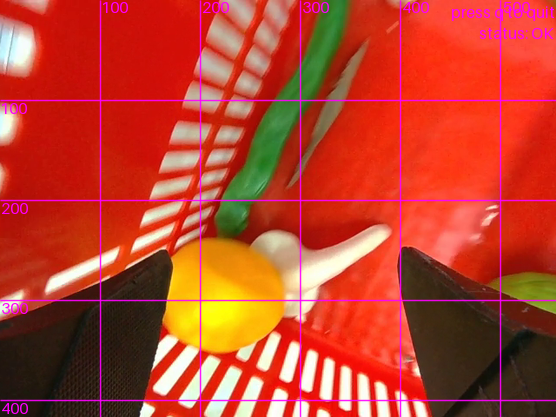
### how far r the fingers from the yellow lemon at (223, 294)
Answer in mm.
82

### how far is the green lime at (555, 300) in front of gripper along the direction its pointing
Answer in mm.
20

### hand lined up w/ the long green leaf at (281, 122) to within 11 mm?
No

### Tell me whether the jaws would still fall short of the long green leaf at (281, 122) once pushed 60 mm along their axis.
Yes

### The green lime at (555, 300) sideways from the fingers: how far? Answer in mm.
right: 160

